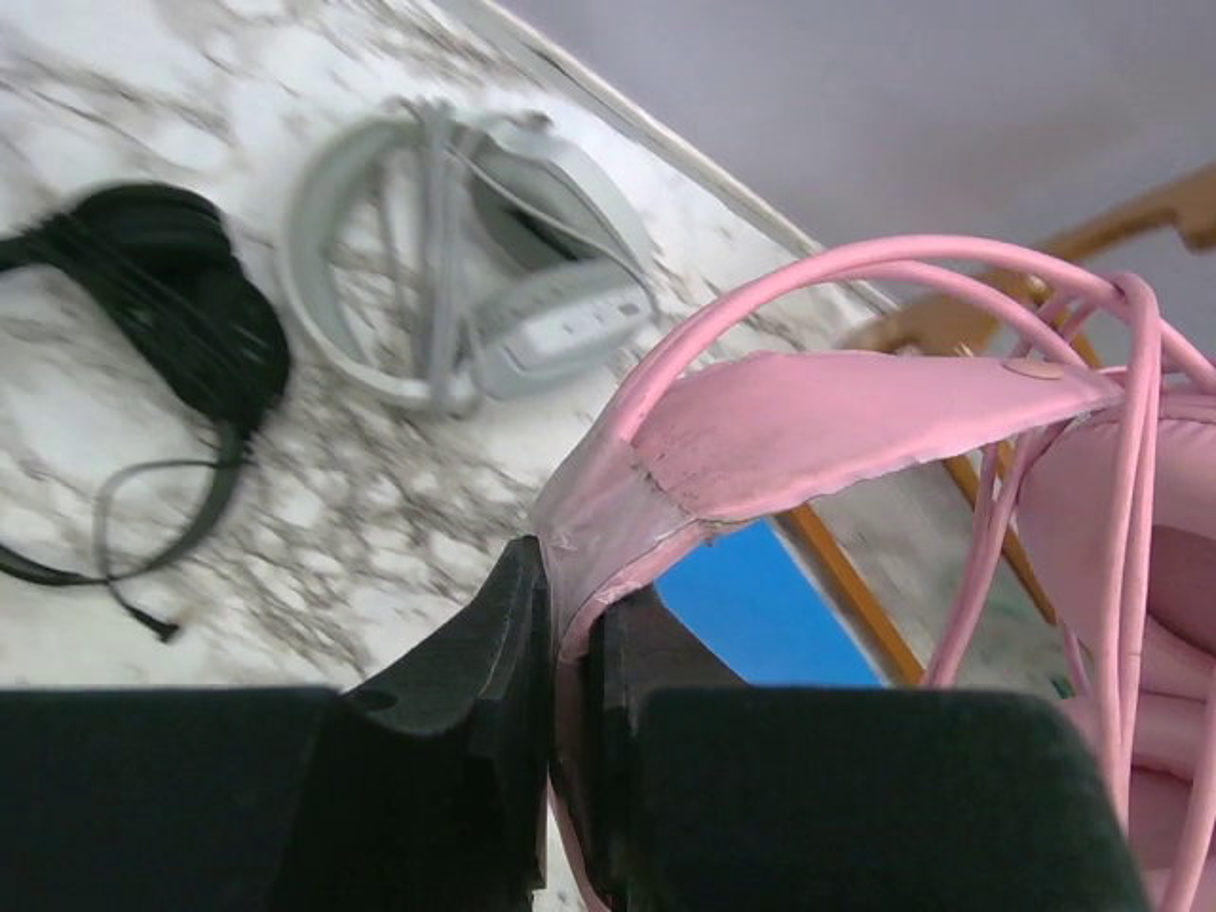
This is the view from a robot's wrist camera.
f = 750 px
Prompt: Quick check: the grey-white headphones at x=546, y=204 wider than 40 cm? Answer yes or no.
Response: No

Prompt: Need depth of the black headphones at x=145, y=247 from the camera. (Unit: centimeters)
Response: 32.7 cm

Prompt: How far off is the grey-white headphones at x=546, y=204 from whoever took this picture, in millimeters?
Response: 410 mm

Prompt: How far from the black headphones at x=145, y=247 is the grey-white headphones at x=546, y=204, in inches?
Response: 7.7 in

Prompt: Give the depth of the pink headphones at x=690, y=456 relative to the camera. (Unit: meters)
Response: 0.125 m

